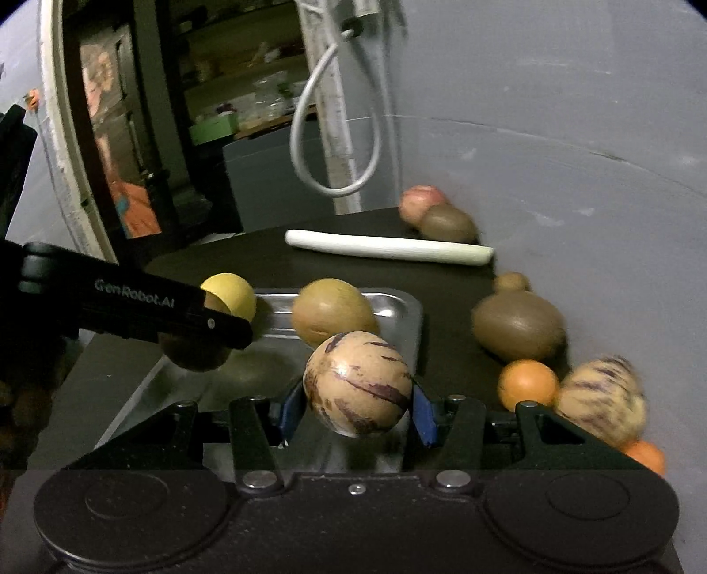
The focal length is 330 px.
Distance from camera: which is greater, the brown kiwi seen at (517, 325) or the surface at (146, 207)?
[a] the brown kiwi seen at (517, 325)
[b] the surface at (146, 207)
[b]
How much greater is the camera distance to the surface at (465, 70) than to the surface at (555, 324)?
[a] 16cm
[b] 8cm
[b]
Tell me if the surface at (178, 134) is farther away than the surface at (366, 185).
[a] Yes
[b] No
[a]
